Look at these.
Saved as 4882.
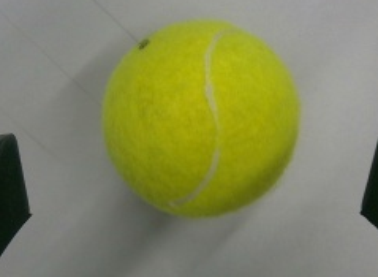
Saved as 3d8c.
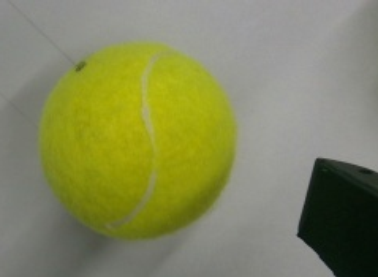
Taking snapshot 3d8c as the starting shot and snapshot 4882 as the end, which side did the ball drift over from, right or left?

Left

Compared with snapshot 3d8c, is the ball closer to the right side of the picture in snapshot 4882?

Yes

